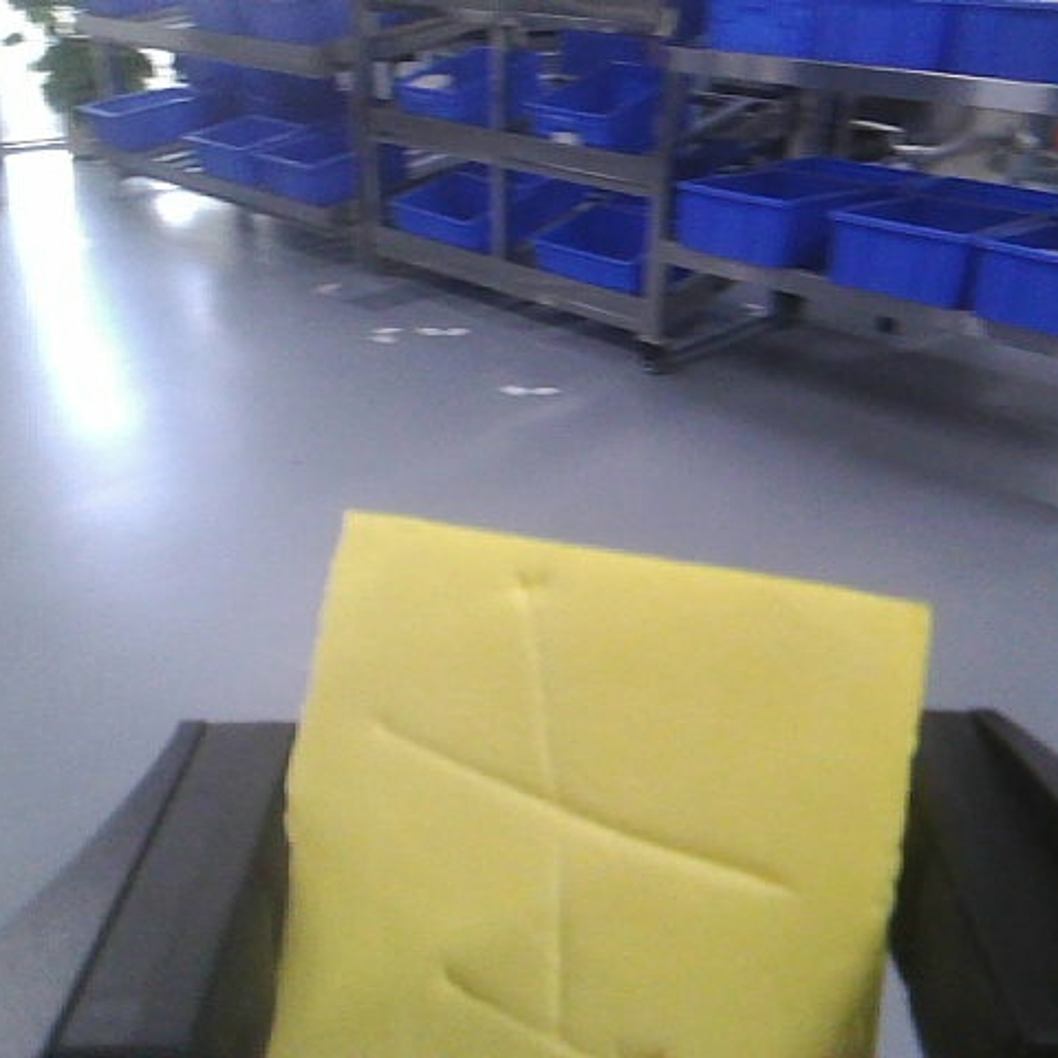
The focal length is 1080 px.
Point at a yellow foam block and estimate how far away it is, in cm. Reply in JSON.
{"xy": [600, 781], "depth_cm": 10.0}
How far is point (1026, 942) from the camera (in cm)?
8.7
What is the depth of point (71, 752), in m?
1.596
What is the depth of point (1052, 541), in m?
2.144
